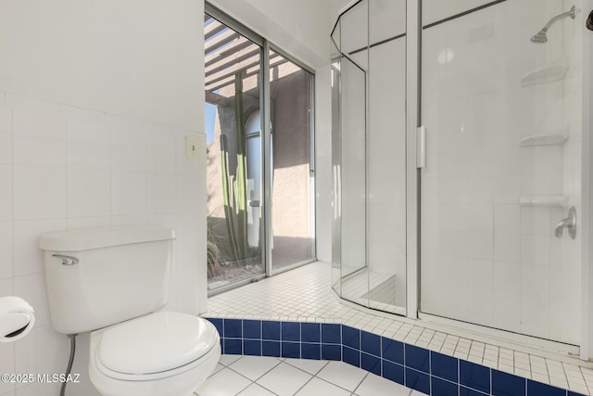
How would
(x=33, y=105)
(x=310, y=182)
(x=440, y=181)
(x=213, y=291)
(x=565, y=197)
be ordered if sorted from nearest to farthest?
1. (x=33, y=105)
2. (x=565, y=197)
3. (x=440, y=181)
4. (x=213, y=291)
5. (x=310, y=182)

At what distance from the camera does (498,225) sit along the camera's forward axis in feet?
5.16

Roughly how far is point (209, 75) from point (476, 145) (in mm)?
1754

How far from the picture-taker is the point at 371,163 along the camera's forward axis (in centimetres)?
193

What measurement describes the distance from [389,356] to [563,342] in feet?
2.39

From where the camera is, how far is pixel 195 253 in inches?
67.6

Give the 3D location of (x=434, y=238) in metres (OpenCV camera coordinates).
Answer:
(0.78, 0.23, 1.67)

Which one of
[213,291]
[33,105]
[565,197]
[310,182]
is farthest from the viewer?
[310,182]

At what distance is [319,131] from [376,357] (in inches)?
81.2

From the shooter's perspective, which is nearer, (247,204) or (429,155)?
(429,155)

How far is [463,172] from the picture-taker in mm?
1646

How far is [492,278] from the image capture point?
1600 millimetres

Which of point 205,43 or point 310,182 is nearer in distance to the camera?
point 205,43

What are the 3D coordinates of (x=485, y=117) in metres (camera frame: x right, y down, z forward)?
(1.07, -0.46, 1.66)

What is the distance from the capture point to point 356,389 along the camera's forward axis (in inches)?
51.8

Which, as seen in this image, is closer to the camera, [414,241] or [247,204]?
[414,241]

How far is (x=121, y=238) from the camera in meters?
1.20

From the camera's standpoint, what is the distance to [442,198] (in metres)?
1.67

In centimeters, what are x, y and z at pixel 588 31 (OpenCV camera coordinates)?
(117, -66, 117)

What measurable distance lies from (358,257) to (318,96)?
1692mm

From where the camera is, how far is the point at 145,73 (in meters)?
1.48

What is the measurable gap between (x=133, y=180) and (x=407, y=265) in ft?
4.97

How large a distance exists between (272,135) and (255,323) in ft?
5.08
